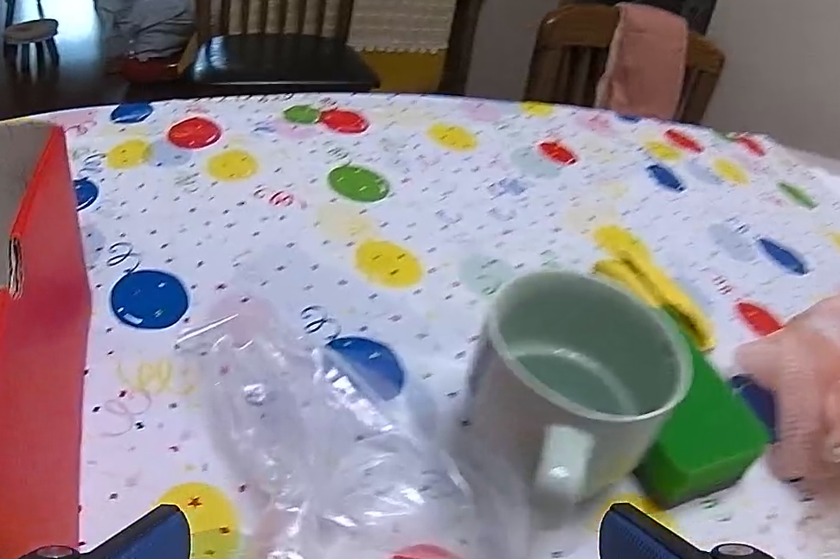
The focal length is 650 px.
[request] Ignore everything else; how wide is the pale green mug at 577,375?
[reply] I'd put it at 7.8 cm.
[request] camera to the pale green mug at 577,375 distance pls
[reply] It's roughly 29.6 cm from the lens.
